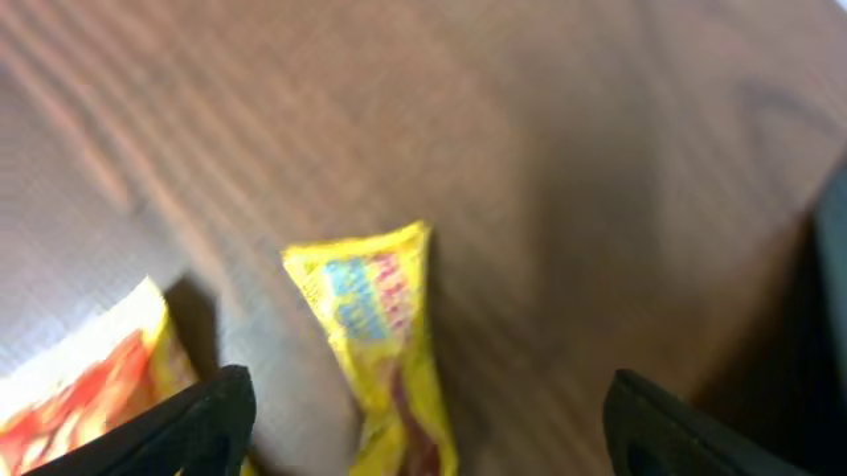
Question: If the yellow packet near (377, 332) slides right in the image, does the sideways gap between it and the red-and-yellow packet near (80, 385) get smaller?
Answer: no

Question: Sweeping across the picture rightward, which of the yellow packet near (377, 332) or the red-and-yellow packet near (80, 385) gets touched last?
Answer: the yellow packet

